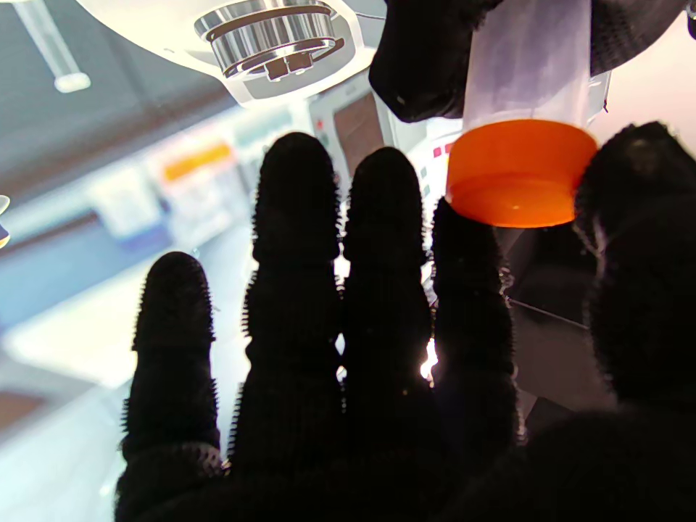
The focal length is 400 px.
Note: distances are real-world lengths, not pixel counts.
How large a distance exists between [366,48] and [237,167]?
1.524ft

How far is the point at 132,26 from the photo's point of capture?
1.756 ft

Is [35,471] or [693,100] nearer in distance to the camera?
[35,471]

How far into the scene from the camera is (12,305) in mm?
509

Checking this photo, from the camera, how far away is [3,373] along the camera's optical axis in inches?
20.36

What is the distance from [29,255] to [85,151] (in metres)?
0.148

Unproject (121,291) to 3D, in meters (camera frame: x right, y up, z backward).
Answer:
(-0.329, -0.045, -0.593)

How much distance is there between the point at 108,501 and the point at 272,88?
0.736m

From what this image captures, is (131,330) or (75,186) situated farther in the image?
(131,330)

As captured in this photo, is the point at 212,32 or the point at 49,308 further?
the point at 212,32

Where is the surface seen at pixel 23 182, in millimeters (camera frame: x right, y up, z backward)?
(-387, 94, -490)

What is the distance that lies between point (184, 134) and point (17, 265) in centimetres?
27.5

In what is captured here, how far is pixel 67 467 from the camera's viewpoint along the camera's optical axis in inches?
23.22

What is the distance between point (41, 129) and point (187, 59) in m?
0.218

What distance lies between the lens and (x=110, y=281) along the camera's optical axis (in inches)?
22.89

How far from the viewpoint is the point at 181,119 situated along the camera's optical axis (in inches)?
23.81

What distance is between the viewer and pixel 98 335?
1.915ft

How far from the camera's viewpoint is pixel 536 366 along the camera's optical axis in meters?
2.858

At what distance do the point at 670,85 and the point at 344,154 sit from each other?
3.252 metres

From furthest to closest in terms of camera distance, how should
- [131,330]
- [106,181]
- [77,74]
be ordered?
[131,330] → [106,181] → [77,74]

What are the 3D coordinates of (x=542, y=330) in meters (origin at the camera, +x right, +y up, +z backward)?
(1.512, -0.542, -2.989)

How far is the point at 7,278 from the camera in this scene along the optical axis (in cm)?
50.0

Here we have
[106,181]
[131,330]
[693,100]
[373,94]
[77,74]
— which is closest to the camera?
[77,74]
